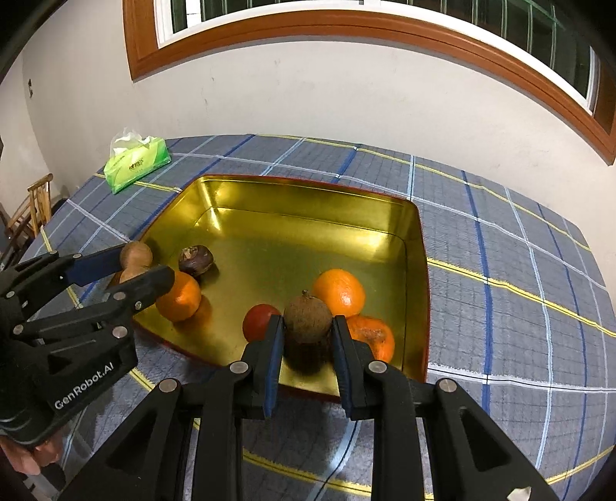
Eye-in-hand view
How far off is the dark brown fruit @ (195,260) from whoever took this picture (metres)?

Approximately 0.196 m

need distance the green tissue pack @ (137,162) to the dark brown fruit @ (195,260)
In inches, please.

Approximately 12.1 in

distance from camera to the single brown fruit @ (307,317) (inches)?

Approximately 4.4 in

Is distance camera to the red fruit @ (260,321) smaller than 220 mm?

Yes

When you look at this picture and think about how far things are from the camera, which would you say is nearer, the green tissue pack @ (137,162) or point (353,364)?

Point (353,364)

